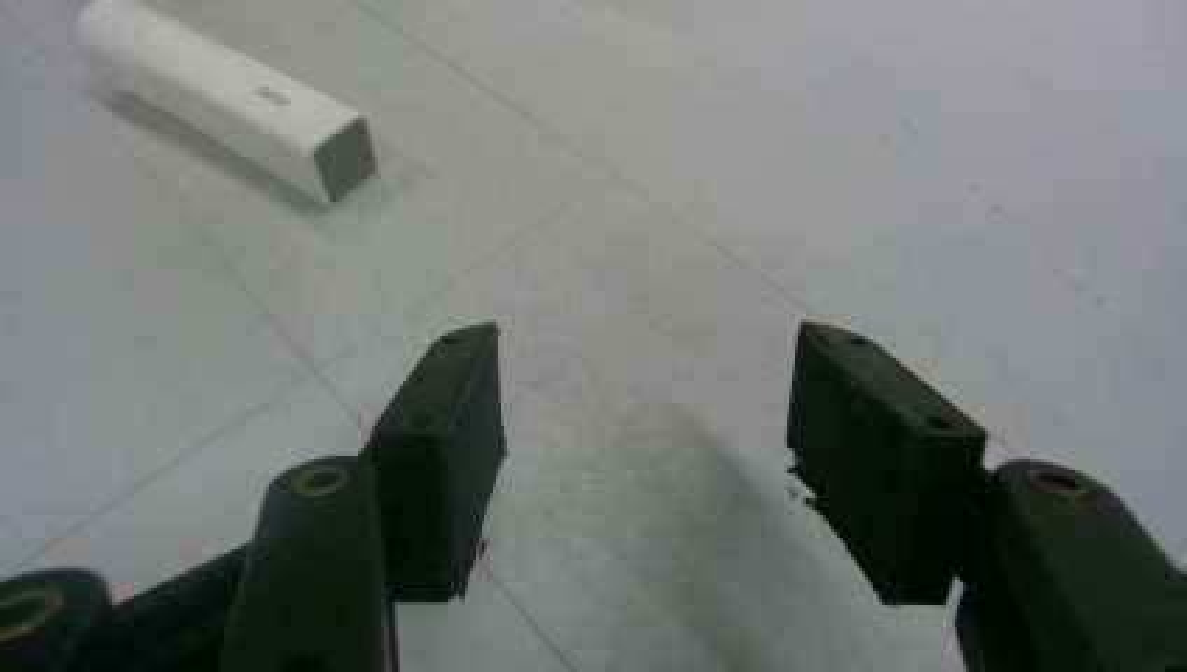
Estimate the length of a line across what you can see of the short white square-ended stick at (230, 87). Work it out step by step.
Real size ~ 2.3 cm
Edges: (206, 134), (246, 57)
Size in pixels = sqrt((246 - 206)**2 + (134 - 57)**2) = 87 px
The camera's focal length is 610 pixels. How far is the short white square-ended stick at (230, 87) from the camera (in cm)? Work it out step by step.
Distance from the camera = focal length * real size / size in pixels = 610 * 2.3 / 87 = 16.1 cm
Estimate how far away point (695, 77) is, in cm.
19.9
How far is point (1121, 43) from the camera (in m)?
0.22
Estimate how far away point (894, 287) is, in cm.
15.2
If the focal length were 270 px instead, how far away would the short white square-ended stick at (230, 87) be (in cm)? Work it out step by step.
Distance from the camera = focal length * real size / size in pixels = 270 * 2.3 / 87 = 7.1 cm
